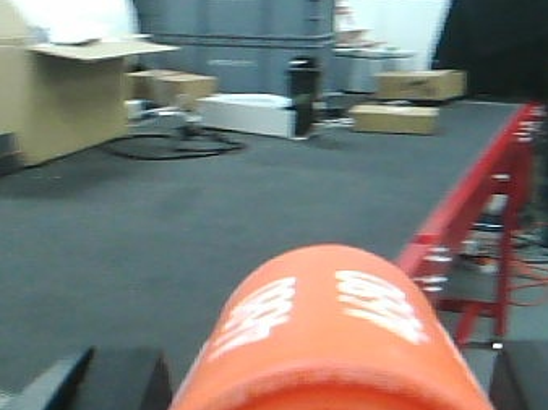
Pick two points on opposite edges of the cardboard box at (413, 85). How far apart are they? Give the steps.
Actual size ≈ 32.2 cm
Opposite edges: (378, 85), (466, 85)
Apparent size = 466 − 378 = 88 px
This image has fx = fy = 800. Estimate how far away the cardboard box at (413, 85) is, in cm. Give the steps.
Depth = focal length × actual size / apparent size = 800 × 32.2 / 88 = 292.7 cm
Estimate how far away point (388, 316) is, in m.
0.12
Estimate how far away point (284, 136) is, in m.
2.15
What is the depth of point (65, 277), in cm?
108.9
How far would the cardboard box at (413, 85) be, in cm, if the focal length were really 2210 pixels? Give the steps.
Depth = focal length × actual size / apparent size = 2210 × 32.2 / 88 = 808.7 cm
